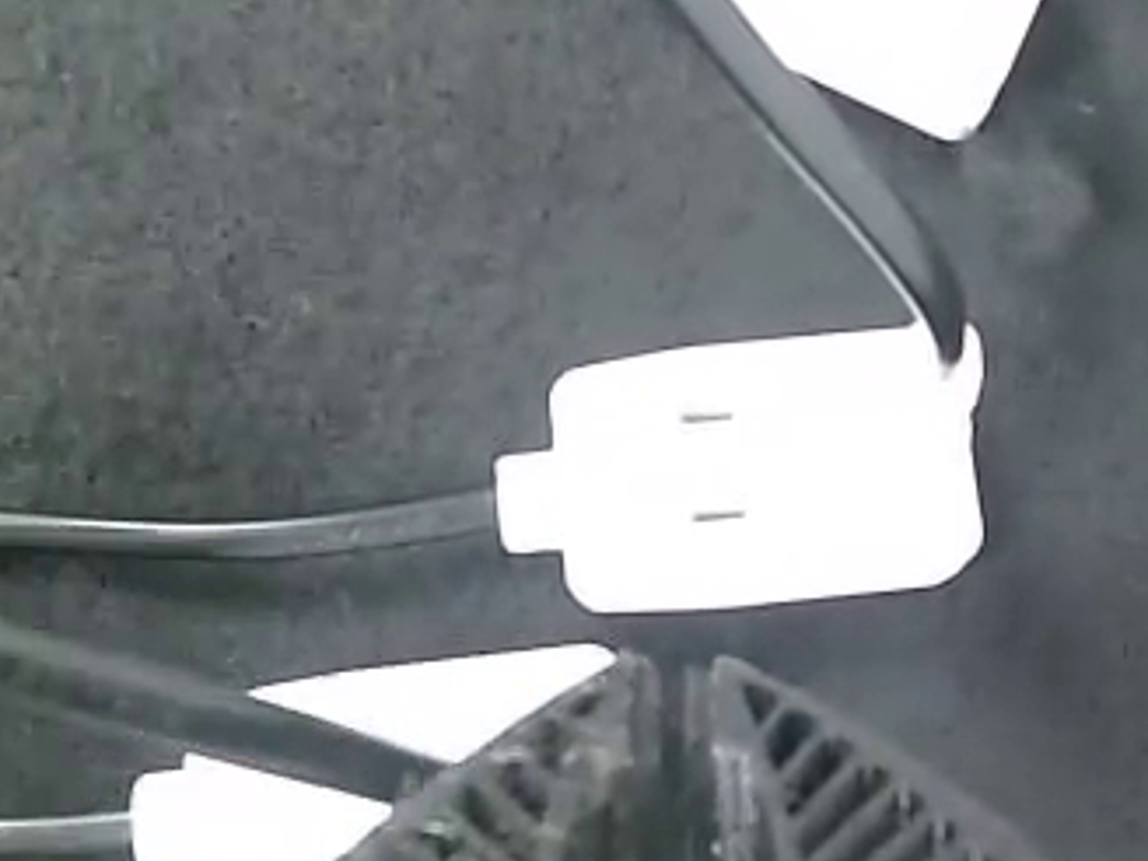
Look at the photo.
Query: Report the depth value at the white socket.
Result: about 18.0cm
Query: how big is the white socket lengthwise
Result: about 5.6cm
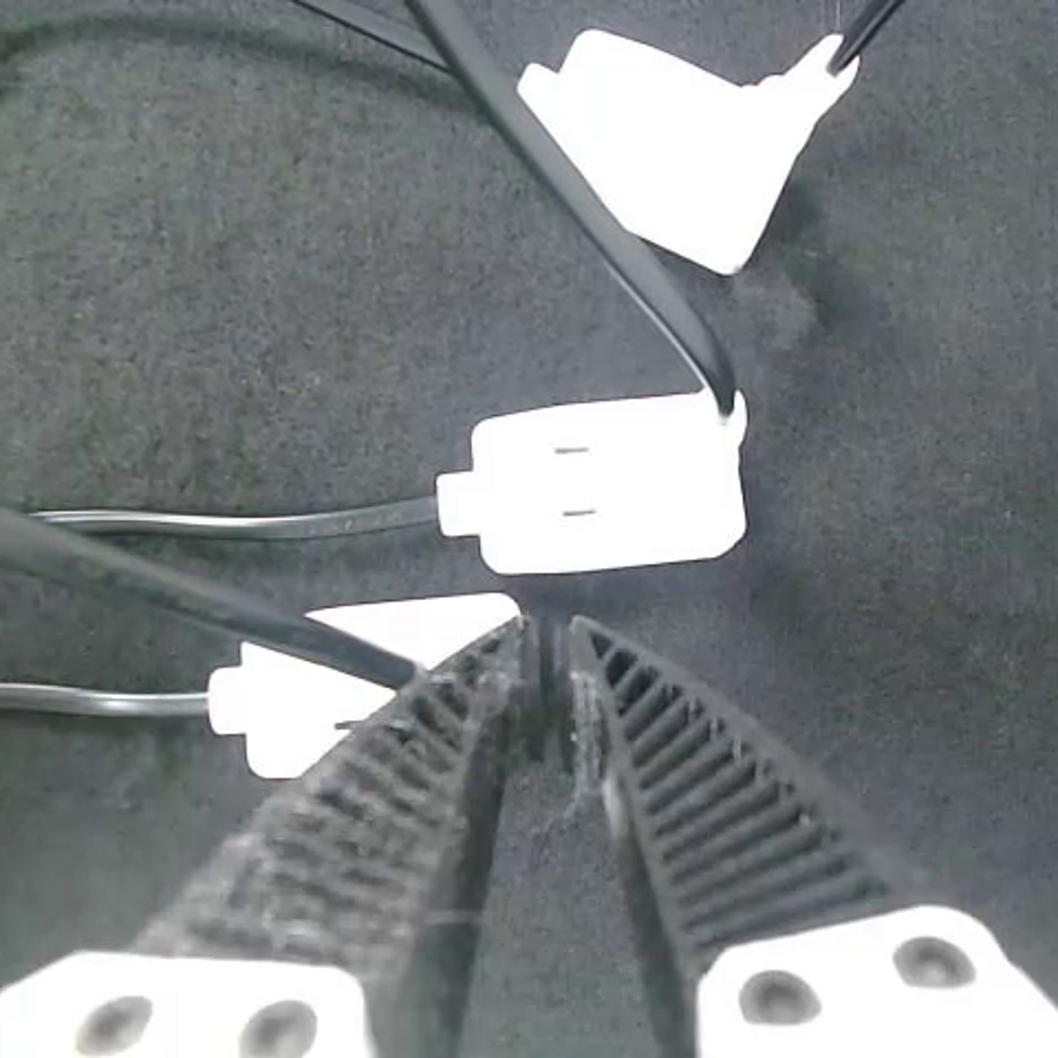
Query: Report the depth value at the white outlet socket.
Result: about 17.9cm
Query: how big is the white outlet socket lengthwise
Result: about 5.6cm
